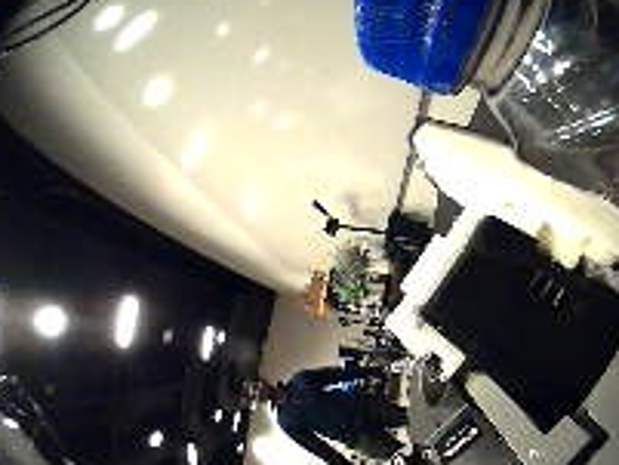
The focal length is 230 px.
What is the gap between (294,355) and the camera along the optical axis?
602.0cm

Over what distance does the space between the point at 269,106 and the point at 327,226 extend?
2.300 ft

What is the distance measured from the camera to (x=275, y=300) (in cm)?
703.1

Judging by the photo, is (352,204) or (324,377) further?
(324,377)

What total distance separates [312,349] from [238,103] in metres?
6.264

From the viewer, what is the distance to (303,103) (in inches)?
29.09

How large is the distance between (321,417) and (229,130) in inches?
65.04

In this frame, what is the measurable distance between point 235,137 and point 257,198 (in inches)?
21.59

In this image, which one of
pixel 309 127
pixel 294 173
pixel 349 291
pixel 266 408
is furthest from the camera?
pixel 266 408

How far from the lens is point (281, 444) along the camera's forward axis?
4.718 m

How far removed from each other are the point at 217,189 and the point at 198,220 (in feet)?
3.152

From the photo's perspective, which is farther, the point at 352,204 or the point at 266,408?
the point at 266,408

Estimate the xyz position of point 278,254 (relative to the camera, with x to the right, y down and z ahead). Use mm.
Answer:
(-349, 234, 2679)

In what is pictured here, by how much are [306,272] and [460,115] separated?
2.863 meters

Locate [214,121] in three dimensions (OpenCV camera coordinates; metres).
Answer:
(-0.398, -0.458, 0.928)

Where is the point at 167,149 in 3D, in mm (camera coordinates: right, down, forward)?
(-779, -469, 1205)

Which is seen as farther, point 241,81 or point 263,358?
point 263,358

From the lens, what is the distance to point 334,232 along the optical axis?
1.305 metres

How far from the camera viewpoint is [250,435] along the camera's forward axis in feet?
16.634

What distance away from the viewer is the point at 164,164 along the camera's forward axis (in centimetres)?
141.9

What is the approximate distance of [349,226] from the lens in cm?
129.0

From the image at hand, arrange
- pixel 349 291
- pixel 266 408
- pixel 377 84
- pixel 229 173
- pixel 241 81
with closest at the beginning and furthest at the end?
pixel 377 84 < pixel 241 81 < pixel 229 173 < pixel 349 291 < pixel 266 408

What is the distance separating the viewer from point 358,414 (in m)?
1.197
